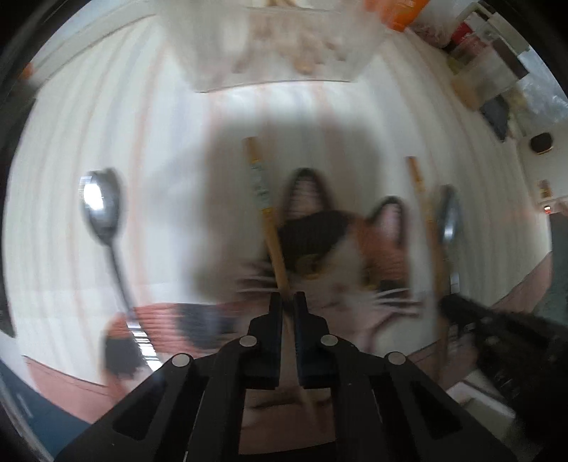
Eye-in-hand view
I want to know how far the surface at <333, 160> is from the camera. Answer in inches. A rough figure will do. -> Around 5 in.
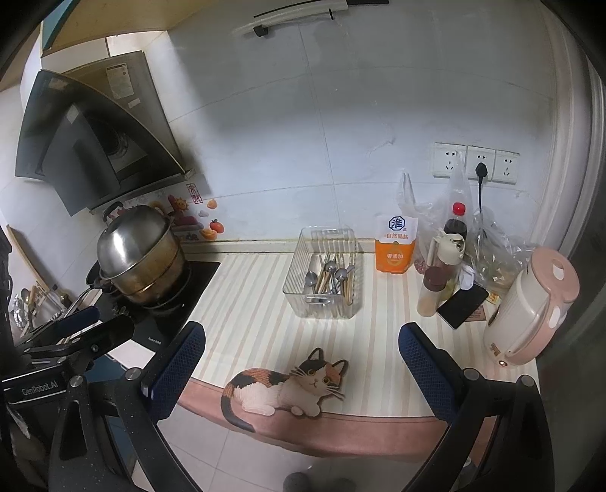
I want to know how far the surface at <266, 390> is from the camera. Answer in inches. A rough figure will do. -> Around 18 in.
